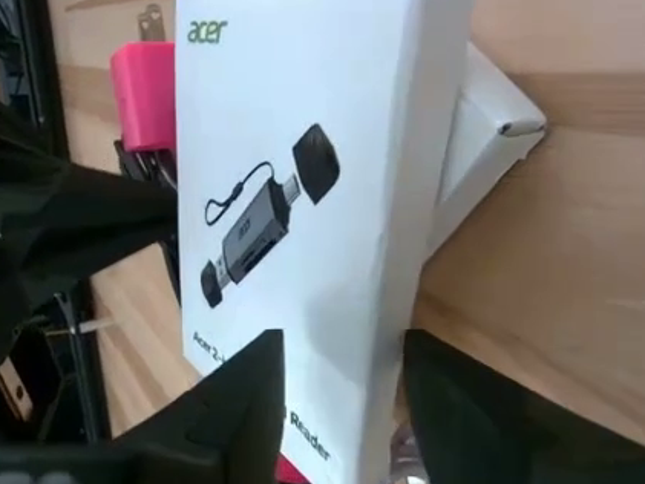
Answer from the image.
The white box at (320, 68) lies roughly 0.06m from the fingertips.
